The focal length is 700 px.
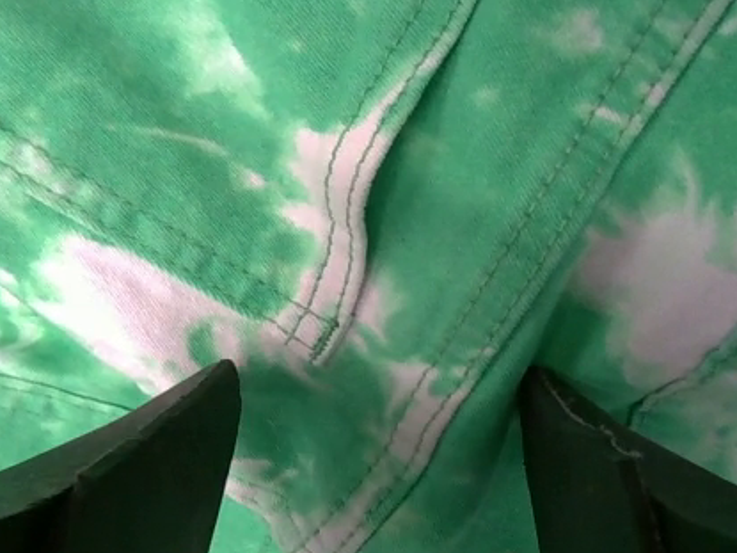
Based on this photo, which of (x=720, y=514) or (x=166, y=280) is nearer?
(x=720, y=514)

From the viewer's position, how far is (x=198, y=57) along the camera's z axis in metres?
0.148

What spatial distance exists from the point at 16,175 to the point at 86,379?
7.7 cm

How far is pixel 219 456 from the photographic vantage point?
0.445 ft

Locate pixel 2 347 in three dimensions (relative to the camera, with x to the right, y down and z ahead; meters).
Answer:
(-0.109, 0.021, 0.212)

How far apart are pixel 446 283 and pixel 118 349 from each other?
0.256ft

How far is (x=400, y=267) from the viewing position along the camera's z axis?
0.464ft

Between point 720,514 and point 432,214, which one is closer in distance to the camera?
point 720,514

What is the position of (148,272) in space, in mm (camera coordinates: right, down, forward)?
(-48, -1, 154)

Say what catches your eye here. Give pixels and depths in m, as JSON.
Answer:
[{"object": "seams", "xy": [356, 224], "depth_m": 0.141}]

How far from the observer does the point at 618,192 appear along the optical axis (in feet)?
0.399

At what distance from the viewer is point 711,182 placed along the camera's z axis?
116 millimetres

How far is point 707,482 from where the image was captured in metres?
0.083

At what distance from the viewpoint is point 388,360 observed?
14.7 centimetres

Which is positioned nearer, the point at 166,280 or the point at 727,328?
the point at 727,328

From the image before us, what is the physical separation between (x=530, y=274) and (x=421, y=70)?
0.043m

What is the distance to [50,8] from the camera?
15.1cm
